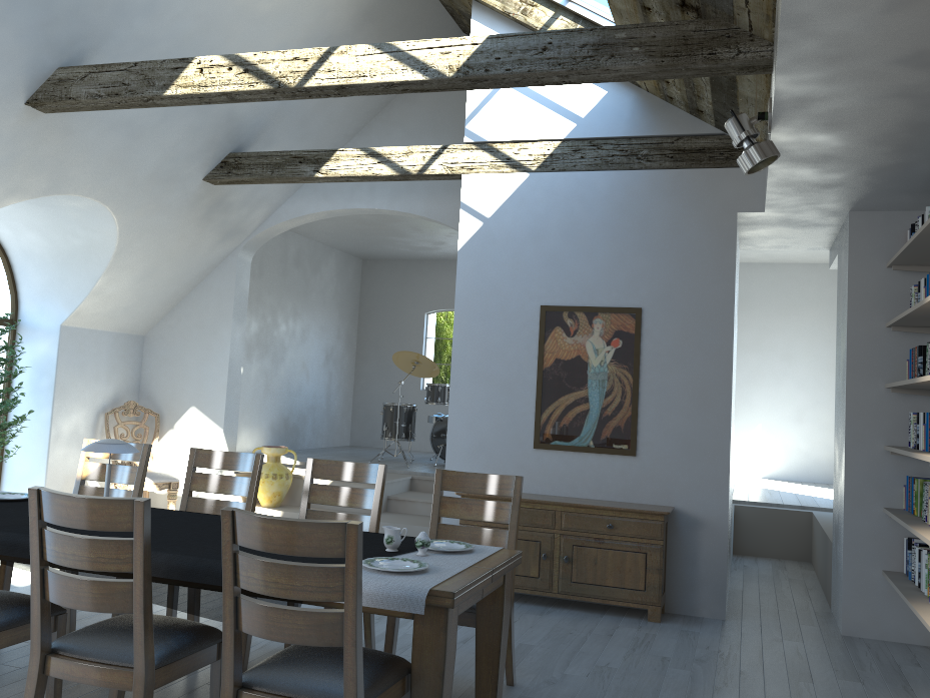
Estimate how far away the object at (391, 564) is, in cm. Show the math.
Edges: (363, 564), (428, 564)
True size ≈ 24.2 cm
Apparent size = 428 − 363 = 65 px
Focal length ≈ 890 px
Depth = focal length × true size / apparent size = 890 × 24.2 / 65 = 331.4 cm
